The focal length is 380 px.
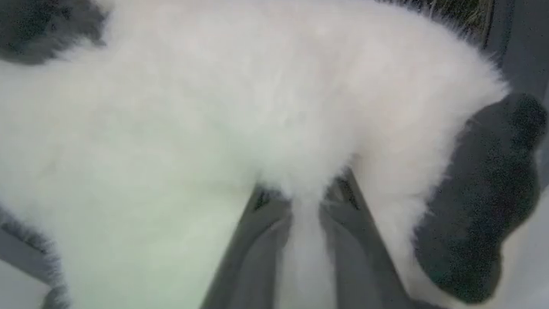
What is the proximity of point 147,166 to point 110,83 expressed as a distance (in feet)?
0.09

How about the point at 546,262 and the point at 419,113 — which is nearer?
the point at 419,113

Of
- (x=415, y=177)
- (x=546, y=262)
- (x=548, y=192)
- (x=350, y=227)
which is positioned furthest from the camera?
(x=546, y=262)

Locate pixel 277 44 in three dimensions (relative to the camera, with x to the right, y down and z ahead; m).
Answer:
(0.000, -0.028, 0.095)

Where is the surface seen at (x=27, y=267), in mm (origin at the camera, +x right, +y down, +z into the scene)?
(-148, 68, 241)

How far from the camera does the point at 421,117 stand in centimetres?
9.6

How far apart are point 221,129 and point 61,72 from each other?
57 millimetres

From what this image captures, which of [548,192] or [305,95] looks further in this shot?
[548,192]

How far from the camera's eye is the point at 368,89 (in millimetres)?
97

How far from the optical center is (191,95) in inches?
3.90

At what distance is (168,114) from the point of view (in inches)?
4.00

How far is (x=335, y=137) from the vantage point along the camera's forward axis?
9.0 centimetres

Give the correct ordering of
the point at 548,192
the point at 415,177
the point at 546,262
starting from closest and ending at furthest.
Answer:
the point at 415,177 < the point at 548,192 < the point at 546,262

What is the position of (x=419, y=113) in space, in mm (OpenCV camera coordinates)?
(38, -11, 97)

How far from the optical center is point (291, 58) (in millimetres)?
93

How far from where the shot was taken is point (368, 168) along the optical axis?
0.10m

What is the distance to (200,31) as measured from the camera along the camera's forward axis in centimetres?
10.1

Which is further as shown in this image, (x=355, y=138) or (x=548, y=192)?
(x=548, y=192)

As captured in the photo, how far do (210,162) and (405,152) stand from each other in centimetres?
5.0

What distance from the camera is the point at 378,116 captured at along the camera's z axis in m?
0.10

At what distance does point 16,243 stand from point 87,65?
0.17 metres

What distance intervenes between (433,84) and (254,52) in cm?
4.9
